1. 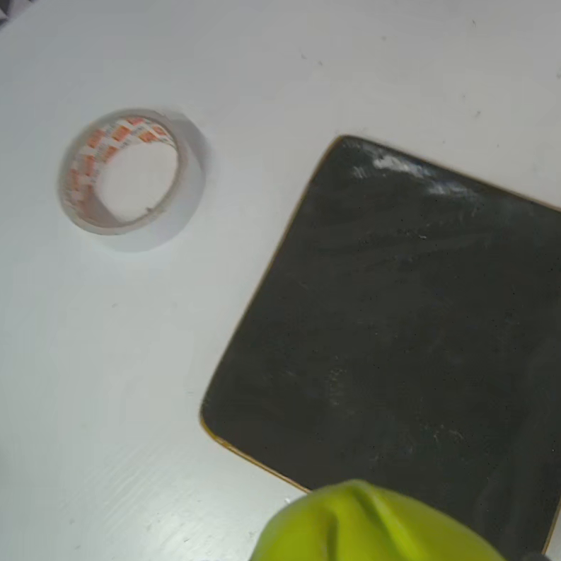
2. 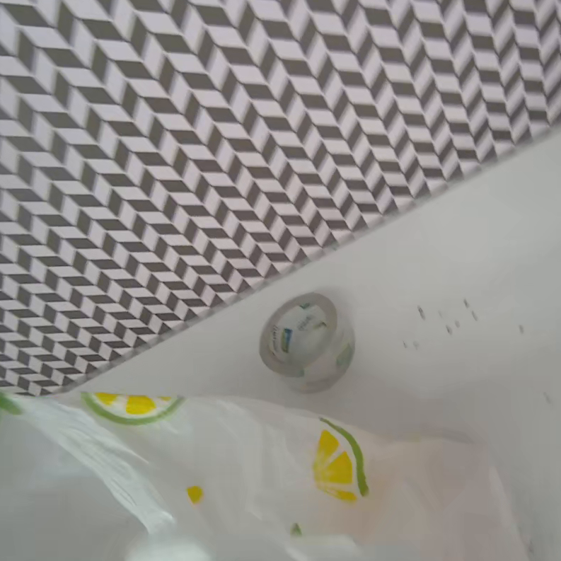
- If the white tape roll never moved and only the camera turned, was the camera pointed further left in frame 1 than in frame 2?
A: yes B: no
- B
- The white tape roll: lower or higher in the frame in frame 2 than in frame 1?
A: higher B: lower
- B
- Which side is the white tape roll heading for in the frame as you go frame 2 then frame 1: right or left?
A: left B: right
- A
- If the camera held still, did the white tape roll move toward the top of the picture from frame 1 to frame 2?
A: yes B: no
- B
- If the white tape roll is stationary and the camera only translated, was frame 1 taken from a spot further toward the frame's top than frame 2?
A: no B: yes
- A
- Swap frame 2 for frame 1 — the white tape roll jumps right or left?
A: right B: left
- B
